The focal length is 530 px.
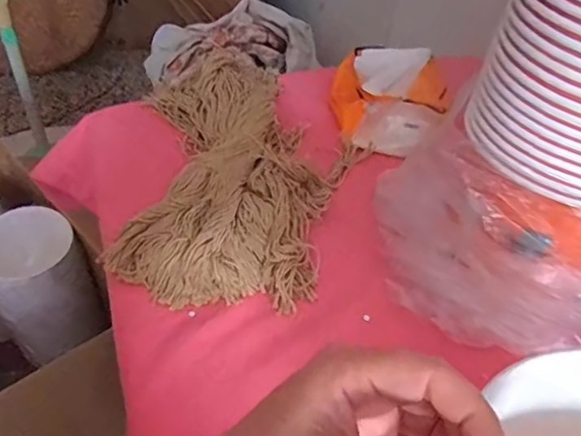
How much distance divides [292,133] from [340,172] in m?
0.08

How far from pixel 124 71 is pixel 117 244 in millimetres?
1999

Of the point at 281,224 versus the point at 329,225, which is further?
the point at 329,225

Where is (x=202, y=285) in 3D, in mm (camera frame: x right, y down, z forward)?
(-75, 57, 440)

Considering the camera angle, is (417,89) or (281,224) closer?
(281,224)

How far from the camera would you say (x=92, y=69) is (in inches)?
85.45

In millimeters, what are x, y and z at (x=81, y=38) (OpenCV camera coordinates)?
(-959, -824, 2384)

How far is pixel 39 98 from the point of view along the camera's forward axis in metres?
2.11

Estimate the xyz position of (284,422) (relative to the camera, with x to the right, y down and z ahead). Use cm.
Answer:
(-0.2, 7.6, 19.5)

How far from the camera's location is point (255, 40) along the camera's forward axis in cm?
115.6

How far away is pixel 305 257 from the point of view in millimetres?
458

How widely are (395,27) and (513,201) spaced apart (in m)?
0.81

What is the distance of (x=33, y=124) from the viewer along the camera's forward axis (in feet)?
5.93

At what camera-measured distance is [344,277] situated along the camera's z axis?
0.47m

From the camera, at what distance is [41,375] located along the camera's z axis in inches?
27.84

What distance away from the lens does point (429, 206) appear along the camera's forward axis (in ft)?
1.56

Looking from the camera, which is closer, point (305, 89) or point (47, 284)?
point (305, 89)

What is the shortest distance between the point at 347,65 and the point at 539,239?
0.34m

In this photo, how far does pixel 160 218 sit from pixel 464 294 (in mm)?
263

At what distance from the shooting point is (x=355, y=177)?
565 millimetres

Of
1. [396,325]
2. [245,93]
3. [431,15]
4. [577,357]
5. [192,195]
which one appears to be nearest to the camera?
[577,357]

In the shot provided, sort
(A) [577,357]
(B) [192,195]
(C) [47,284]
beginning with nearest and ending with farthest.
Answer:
(A) [577,357] → (B) [192,195] → (C) [47,284]

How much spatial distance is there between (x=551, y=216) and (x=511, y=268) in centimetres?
4.7
